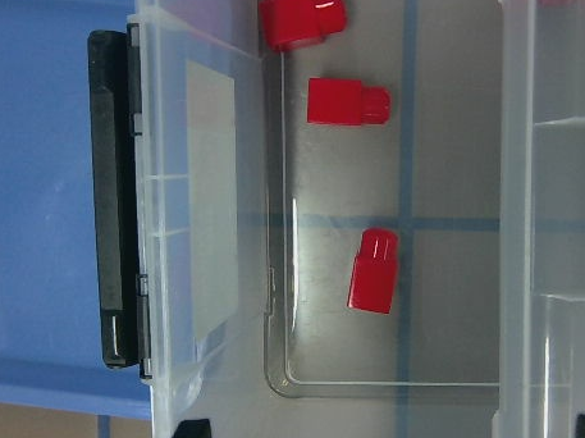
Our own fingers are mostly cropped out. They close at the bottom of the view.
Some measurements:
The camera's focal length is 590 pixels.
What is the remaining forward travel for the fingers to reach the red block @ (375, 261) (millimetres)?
256 millimetres
